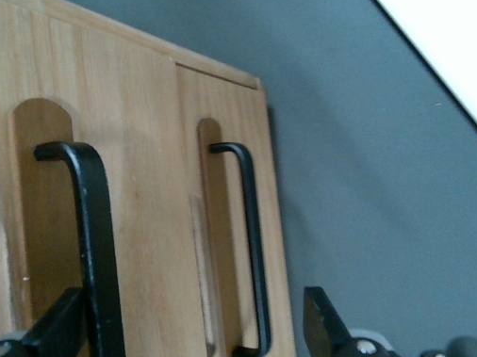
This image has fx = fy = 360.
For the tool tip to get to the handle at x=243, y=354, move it 3 centimetres to the right, 10 centimetres down and 10 centimetres forward.
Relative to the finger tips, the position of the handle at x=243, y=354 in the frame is lower.
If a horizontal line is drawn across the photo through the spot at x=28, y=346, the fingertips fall above it.
